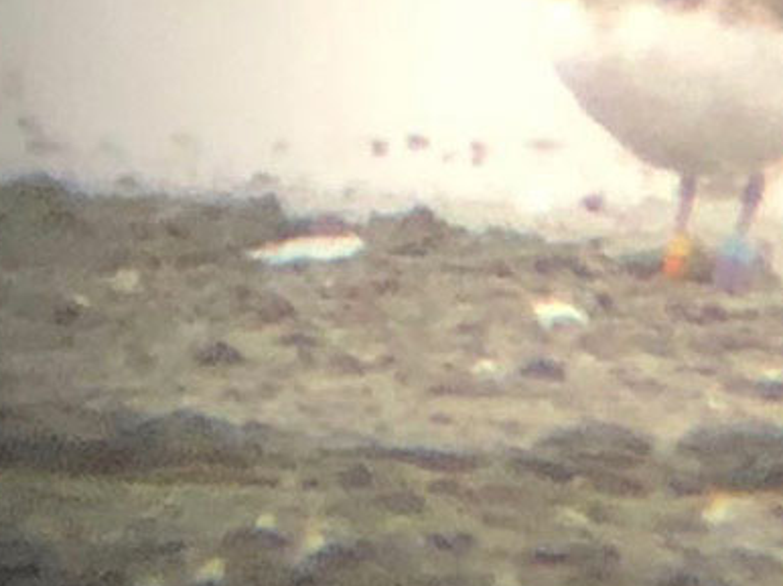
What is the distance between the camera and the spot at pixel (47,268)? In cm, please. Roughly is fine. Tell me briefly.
Depth: 67 centimeters.

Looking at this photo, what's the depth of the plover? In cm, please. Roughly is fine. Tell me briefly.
Around 67 centimeters.

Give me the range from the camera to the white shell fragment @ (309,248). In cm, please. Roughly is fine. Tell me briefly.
Estimated at 69 centimeters.

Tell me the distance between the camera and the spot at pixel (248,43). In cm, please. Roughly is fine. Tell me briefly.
Maybe 74 centimeters.

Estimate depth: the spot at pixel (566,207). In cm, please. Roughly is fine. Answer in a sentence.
Its depth is about 75 centimeters.

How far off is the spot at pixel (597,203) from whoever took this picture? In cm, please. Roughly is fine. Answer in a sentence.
The camera is 75 centimeters from the spot at pixel (597,203).

